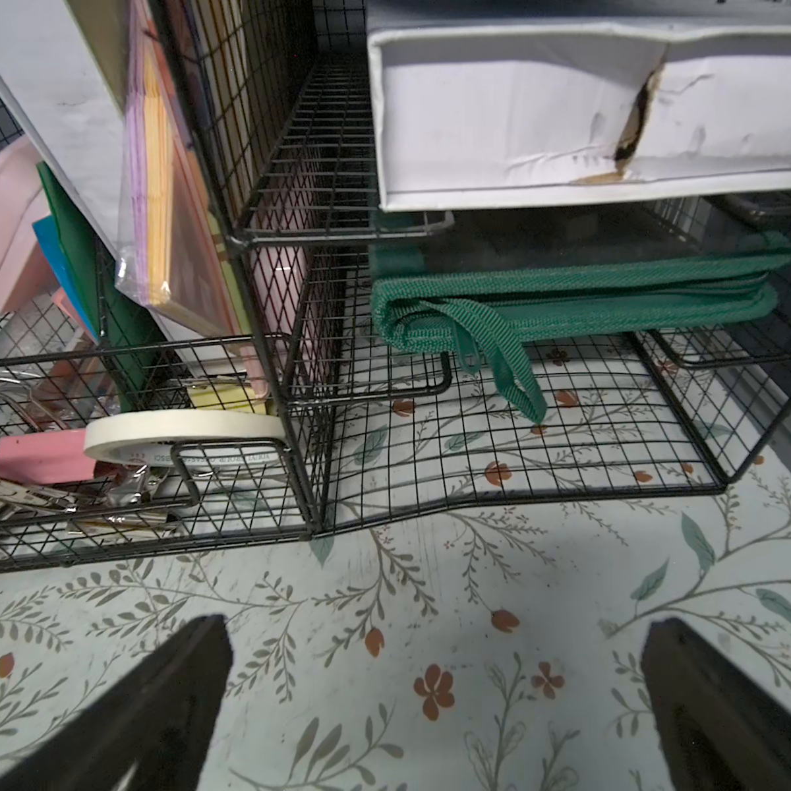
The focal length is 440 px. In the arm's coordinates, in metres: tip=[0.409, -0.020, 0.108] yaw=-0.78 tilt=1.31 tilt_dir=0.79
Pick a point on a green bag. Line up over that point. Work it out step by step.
Green bag: at (575, 302)
Spot straight below the gripper: (444, 759)
Gap right in the picture ≈ 0.052 m
Gap up in the picture ≈ 0.113 m
Picture right, in the arm's axes = (cos(yaw), sin(yaw)) = (cos(-0.78), sin(-0.78)) = (0.711, -0.703)
Picture up, in the arm's axes = (-sin(yaw), cos(yaw)) = (0.703, 0.711)
Move = gap right × picture right + gap up × picture up = 0.052 × (0.711, -0.703) + 0.113 × (0.703, 0.711) = (0.116, 0.044) m
Goal = tip + move = (0.409, -0.020) + (0.116, 0.044) = (0.525, 0.024) m
Distance to move = √(0.116² + 0.044²) = 0.124 m
Lined up before moving (within 0.02 m)? 0.124 ≥ 0.02, so no
